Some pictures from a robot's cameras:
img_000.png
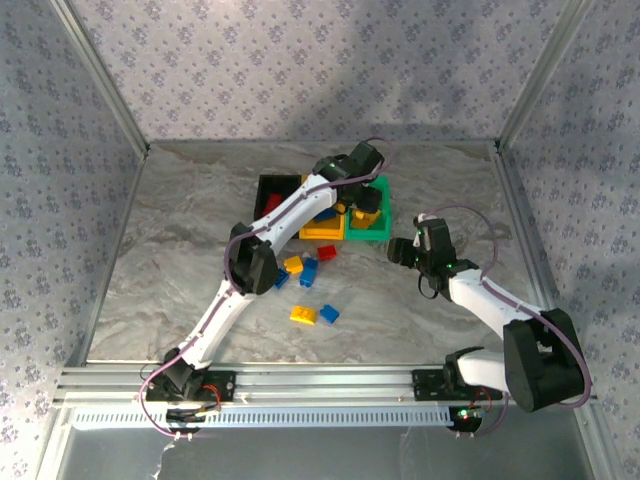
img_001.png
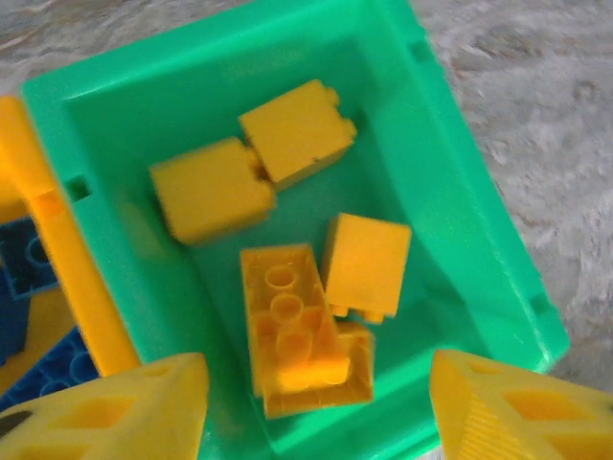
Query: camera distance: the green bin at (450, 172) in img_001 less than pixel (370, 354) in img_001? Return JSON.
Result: {"result": true}
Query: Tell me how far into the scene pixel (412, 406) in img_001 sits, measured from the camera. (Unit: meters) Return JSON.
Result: {"result_m": 0.163}
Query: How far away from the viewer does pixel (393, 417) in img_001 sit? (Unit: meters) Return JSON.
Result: {"result_m": 0.160}
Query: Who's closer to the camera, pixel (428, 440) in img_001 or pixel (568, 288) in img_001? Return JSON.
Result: {"result": "pixel (428, 440) in img_001"}
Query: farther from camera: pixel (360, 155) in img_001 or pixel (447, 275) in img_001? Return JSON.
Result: {"result": "pixel (360, 155) in img_001"}
